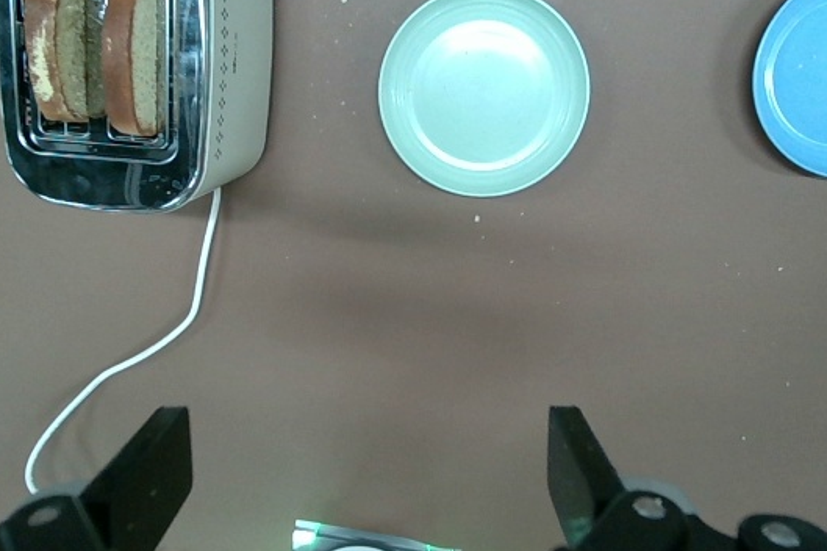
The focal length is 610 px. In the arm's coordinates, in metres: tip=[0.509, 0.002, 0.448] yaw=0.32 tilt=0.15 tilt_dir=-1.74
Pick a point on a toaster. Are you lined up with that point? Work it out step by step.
Toaster: at (235, 11)
Where the gripper would land: (430, 155)
Offset right in the picture: about -0.148 m
Offset up in the picture: about 0.132 m
Picture right, in the arm's axes = (cos(yaw), sin(yaw)) = (cos(0.32), sin(0.32)) = (0.949, 0.315)
Picture up, in the arm's axes = (-sin(yaw), cos(yaw)) = (-0.315, 0.949)
Move = offset right * picture right + offset up * picture up = -0.148 * (0.949, 0.315) + 0.132 * (-0.315, 0.949) = (-0.182, 0.079) m
New position = tip + move = (0.509, 0.002) + (-0.182, 0.079) = (0.327, 0.081) m
Distance to move = sqrt((-0.182)^2 + 0.079^2) = 0.198 m
Lined up (within 0.02 m)? 0.198 >= 0.02, so no
